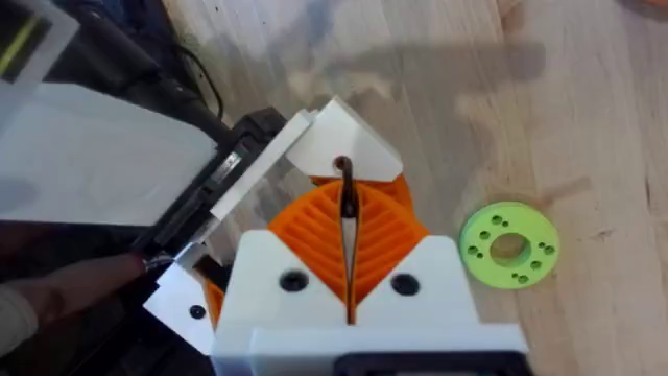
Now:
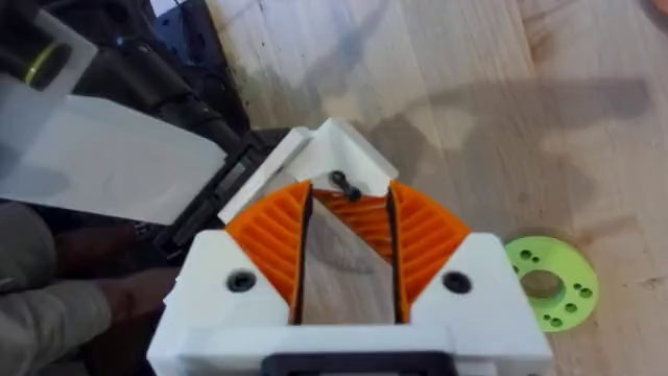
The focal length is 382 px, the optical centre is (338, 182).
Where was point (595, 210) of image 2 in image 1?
[556, 174]
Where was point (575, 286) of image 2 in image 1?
[540, 245]
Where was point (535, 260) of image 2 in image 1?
[505, 224]
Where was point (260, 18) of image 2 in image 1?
out of view
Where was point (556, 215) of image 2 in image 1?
[522, 180]
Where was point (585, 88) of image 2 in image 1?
[549, 58]
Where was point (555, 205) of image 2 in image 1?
[521, 171]
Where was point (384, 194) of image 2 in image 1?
[394, 172]
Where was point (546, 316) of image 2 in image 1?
[514, 275]
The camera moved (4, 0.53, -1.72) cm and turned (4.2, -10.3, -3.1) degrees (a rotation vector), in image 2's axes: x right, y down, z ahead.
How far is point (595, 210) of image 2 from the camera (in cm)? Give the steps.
Same point in image 1: (556, 174)
Lens distortion: small
With the camera's turn undone = (556, 174) rotated by (-4.2, 10.3, 3.1) degrees = (659, 218)
Shift in x = 659 - 595 = 64 px
Pixels from centre = 659 - 338 = 321 px
Depth = (focal length * move right - pixels from centre * move ahead) / shift = (382 * 4 - 321 * (-1.72)) / 64 = (1528 - (-552.12)) / 64 = 2080.12 / 64 = 32.5 cm
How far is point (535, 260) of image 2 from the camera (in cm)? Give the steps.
Same point in image 1: (505, 224)
Lens distortion: small
With the camera's turn undone = (505, 224) rotated by (-4.2, 10.3, 3.1) degrees = (594, 271)
Shift in x = 594 - 535 = 59 px
Pixels from centre = 594 - 338 = 256 px
Depth = (focal length * move right - pixels from centre * move ahead) / shift = (382 * 4 - 256 * (-1.72)) / 59 = (1528 - (-440.32)) / 59 = 1968.32 / 59 = 33.4 cm
